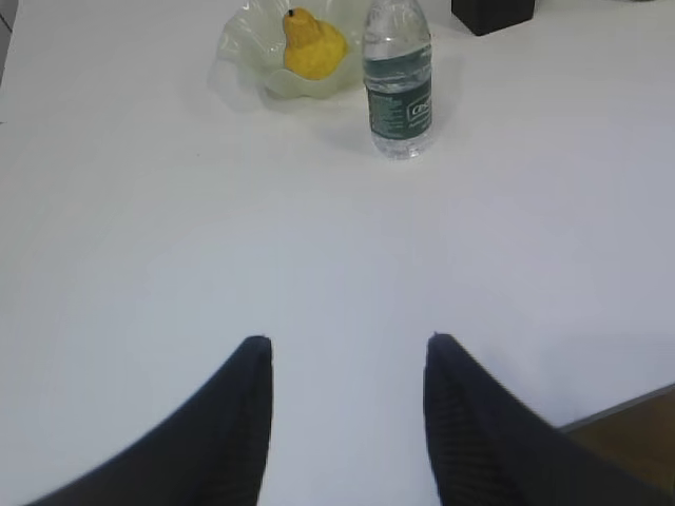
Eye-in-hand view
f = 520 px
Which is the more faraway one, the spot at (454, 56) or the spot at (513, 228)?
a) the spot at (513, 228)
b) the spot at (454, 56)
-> b
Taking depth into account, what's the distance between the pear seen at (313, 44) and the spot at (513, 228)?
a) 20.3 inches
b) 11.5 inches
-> b
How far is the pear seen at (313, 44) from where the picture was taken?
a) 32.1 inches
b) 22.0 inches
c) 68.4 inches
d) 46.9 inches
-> b
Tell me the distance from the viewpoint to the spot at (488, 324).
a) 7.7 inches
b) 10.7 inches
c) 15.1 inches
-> c
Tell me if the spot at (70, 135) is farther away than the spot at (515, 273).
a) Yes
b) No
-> a
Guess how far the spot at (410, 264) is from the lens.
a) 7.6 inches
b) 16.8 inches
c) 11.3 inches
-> b
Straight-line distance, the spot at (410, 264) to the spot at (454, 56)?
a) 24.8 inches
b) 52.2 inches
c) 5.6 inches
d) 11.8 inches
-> d
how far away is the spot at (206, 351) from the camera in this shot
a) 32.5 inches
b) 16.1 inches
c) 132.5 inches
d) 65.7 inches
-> b
